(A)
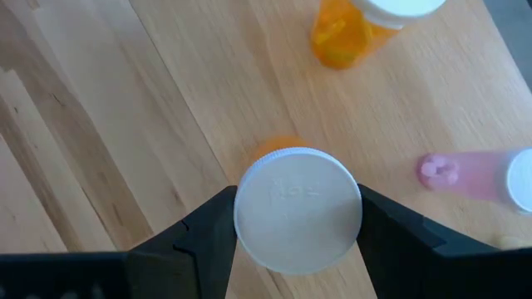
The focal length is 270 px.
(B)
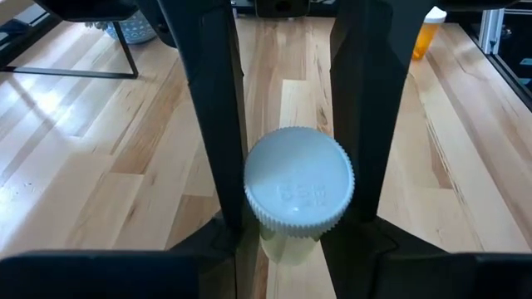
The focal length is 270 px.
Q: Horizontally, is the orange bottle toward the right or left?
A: right
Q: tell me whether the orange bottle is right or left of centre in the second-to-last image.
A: right
